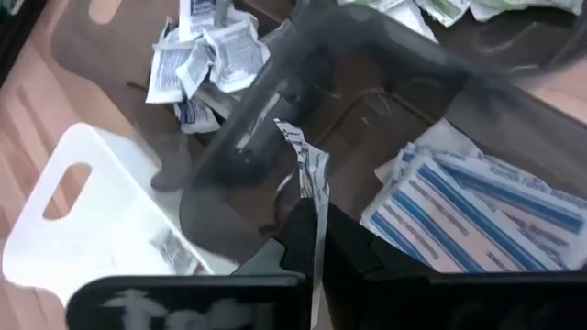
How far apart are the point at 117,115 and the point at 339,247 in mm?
324

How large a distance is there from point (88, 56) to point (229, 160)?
0.615 feet

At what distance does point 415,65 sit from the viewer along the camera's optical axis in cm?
14.1

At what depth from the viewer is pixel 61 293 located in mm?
230

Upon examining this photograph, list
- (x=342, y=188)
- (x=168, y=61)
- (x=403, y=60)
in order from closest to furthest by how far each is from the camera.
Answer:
(x=403, y=60)
(x=342, y=188)
(x=168, y=61)

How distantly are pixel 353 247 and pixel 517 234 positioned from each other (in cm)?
10.7

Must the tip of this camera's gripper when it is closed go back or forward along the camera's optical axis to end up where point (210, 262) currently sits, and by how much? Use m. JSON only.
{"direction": "forward", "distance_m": 0.040}

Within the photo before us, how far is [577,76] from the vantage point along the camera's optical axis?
0.505ft

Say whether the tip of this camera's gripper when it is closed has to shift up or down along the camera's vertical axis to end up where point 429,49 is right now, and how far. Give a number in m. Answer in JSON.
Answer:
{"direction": "up", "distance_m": 0.063}

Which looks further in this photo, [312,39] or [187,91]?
[187,91]

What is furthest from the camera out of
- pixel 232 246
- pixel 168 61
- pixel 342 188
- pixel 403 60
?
pixel 168 61

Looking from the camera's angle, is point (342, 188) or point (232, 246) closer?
point (232, 246)

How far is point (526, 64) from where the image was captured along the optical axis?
0.164 meters

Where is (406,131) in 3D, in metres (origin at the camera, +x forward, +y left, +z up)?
(0.186, -0.072, 0.020)

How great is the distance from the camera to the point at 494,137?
151 millimetres

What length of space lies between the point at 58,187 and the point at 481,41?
328 mm

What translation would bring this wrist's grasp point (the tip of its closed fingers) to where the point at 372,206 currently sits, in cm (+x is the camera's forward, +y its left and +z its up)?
(6.4, -3.7, -0.7)

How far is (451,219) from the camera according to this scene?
5.88 inches

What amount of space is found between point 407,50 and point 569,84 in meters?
0.101

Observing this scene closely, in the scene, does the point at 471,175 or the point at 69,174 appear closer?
the point at 471,175

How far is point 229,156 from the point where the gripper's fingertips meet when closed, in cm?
7.3

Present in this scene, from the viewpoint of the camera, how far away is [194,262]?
0.226 m

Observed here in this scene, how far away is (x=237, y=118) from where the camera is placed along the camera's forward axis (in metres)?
0.148

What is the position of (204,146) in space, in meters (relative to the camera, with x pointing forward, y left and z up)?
(0.257, 0.075, 0.014)

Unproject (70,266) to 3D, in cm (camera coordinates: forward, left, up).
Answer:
(25.0, 18.8, -8.8)

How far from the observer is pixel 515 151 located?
0.474 feet

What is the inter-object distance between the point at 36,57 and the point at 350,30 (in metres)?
0.487
